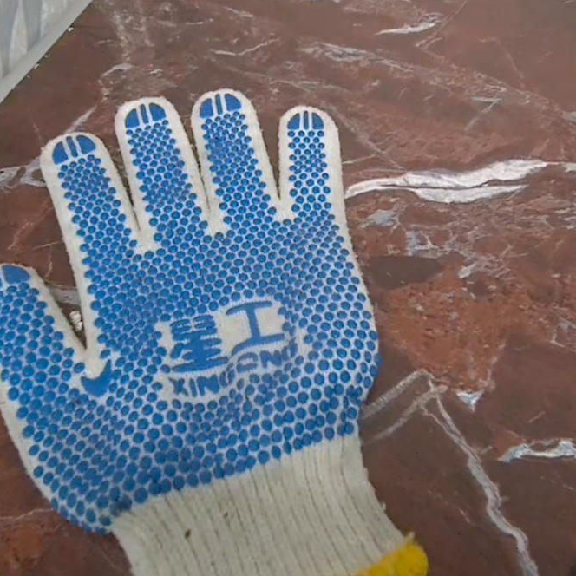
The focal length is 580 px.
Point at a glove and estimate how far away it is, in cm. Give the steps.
Pixel: (180, 425)
Endpoints: (10, 435), (378, 358)
Apparent size = √((378 - 10)² + (435 - 358)²) = 376 px
True size ≈ 11.8 cm
Depth = focal length × true size / apparent size = 580 × 11.8 / 376 = 18.2 cm
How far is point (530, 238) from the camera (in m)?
0.23
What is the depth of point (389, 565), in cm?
15.0
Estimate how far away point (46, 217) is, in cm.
24.3
